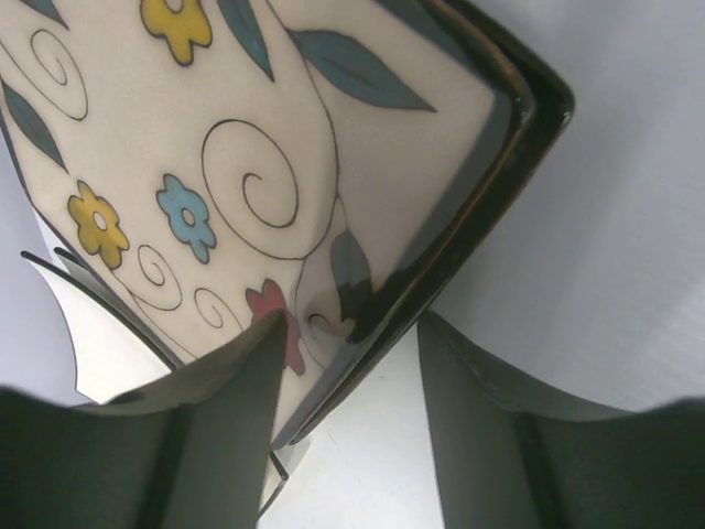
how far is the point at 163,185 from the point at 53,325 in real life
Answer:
~39.5 cm
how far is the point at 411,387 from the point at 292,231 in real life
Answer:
~8.0 cm
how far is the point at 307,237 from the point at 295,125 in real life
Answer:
~3.5 cm
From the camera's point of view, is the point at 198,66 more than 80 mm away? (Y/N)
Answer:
Y
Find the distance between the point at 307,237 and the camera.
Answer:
Estimated at 13.7 cm.
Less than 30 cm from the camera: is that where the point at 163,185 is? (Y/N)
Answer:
Y
